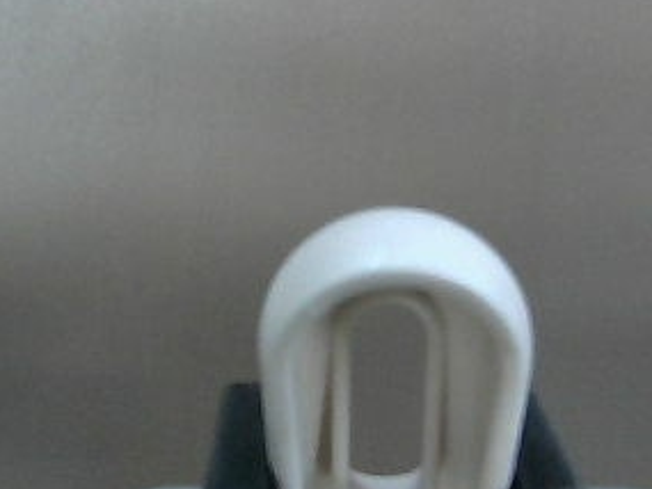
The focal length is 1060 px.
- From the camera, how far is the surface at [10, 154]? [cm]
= 25.3
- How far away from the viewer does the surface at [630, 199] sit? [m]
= 0.254
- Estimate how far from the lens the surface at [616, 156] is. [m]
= 0.253
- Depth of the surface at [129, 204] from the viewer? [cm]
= 25.4
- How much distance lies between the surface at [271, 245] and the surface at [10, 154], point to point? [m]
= 0.067
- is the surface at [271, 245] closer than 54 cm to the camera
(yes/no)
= Yes
